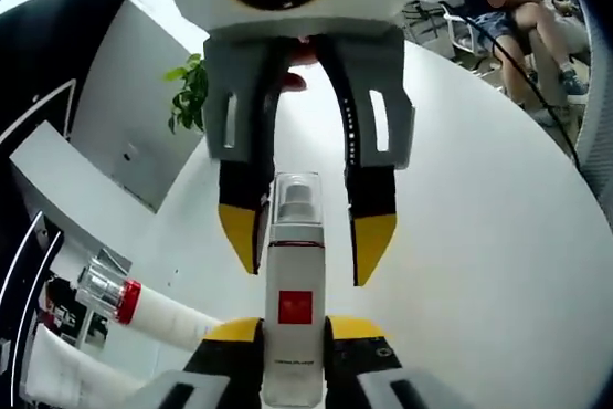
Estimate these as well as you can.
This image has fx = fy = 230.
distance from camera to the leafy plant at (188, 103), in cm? 73 centimeters
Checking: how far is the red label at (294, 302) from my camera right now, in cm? 10 centimeters
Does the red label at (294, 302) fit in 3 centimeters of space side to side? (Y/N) Y
